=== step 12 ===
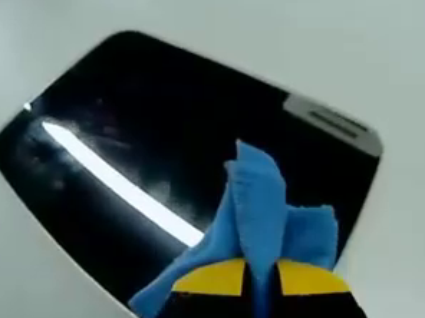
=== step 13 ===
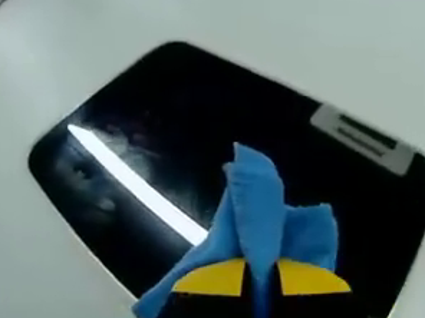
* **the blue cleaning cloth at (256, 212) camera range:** 11.9 centimetres
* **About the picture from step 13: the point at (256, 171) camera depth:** 13.0 centimetres
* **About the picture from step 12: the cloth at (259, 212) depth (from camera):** 11.9 centimetres
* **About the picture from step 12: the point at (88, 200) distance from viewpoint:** 15.6 centimetres
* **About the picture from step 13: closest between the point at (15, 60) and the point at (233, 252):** The point at (233, 252)
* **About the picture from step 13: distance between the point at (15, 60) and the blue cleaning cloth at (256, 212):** 30.2 centimetres
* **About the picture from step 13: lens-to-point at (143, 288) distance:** 13.1 centimetres
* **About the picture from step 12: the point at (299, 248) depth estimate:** 11.7 centimetres
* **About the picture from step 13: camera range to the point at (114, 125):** 19.1 centimetres
